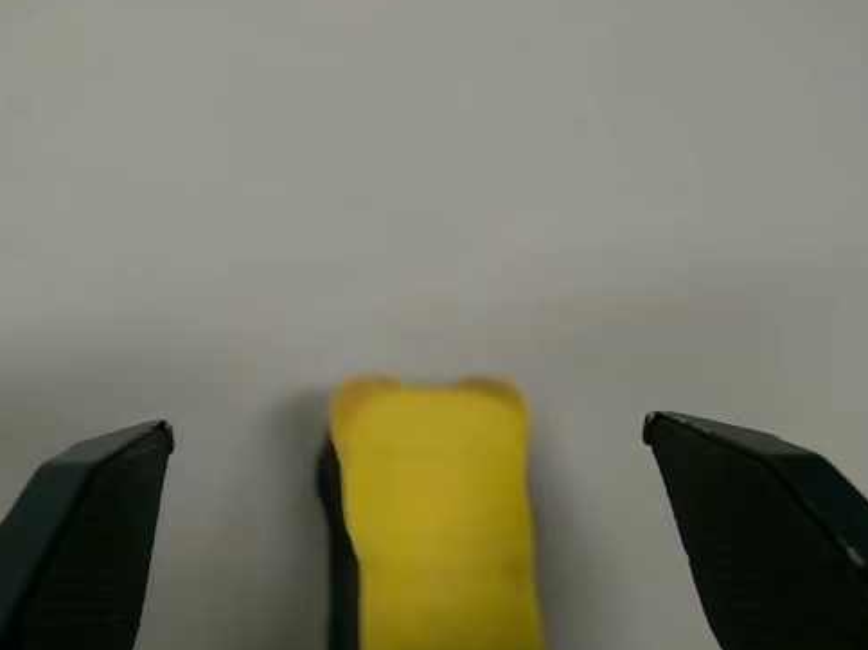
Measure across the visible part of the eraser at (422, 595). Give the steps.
Physical size ≈ 3.9 cm
Opposite edges: (329, 595), (538, 595)
Apparent size = 538 − 329 = 209 px
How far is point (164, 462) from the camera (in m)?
0.101
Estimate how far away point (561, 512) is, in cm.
13.7
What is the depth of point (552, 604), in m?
0.130
